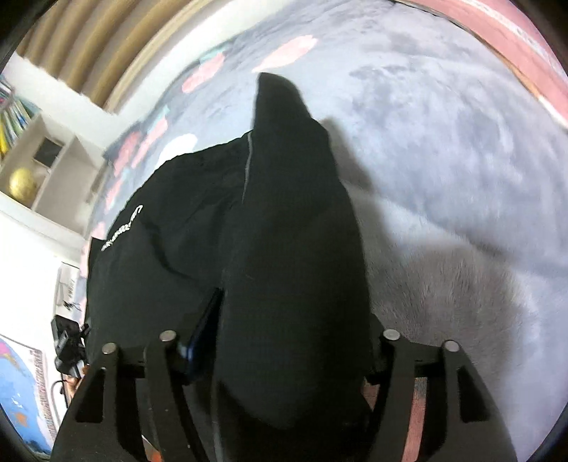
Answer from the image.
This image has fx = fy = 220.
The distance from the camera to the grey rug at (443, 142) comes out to 129 mm.
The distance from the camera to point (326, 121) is 211 mm.
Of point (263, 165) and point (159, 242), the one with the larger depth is point (159, 242).
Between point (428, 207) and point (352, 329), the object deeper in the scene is point (428, 207).
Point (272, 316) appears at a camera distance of 75 mm.
